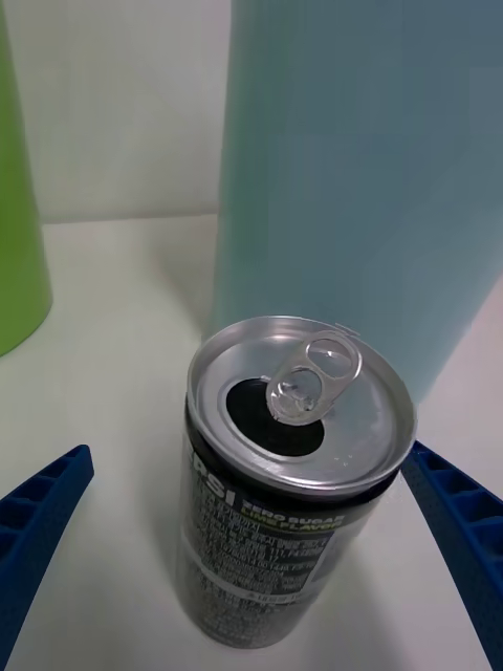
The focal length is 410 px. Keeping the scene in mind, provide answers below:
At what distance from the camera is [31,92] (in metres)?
0.302

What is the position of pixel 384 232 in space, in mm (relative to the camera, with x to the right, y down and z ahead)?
(51, -40, 156)

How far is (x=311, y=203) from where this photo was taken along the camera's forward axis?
159mm

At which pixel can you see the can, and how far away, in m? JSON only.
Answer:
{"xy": [288, 503], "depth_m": 0.079}

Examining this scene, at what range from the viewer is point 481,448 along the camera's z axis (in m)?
0.223

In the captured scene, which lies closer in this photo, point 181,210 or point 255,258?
point 255,258

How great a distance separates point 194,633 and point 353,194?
16.5cm

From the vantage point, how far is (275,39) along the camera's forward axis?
139 mm

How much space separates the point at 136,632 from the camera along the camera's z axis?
0.139 metres

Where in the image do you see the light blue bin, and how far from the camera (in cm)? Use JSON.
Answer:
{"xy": [367, 178], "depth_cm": 14.6}

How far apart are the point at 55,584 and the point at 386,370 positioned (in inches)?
5.52

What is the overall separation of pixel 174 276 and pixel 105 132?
0.136 meters

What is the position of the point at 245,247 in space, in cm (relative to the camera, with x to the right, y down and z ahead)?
(-0.2, -4.2, 19.3)

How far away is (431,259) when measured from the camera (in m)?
0.163

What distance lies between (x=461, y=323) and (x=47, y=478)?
18.7 centimetres

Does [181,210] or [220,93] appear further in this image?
[181,210]

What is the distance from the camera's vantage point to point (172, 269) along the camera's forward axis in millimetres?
325

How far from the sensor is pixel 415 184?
0.144 metres

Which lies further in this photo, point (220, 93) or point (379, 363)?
point (220, 93)
